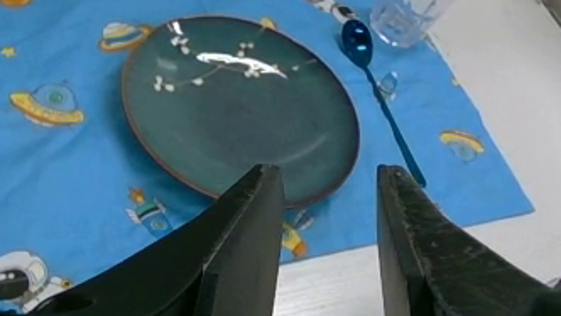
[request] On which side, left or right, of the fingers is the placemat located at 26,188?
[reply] left
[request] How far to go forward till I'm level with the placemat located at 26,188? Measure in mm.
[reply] 166
